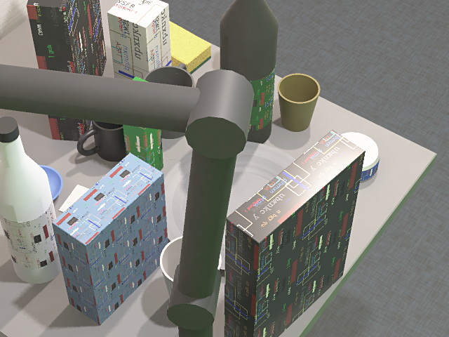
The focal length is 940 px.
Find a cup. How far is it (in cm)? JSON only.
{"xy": [297, 93], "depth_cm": 158.5}
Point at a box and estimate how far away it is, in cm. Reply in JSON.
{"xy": [139, 37], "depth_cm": 150.4}
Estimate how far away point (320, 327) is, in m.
2.162
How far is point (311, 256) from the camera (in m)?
1.247
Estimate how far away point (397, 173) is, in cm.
152.6
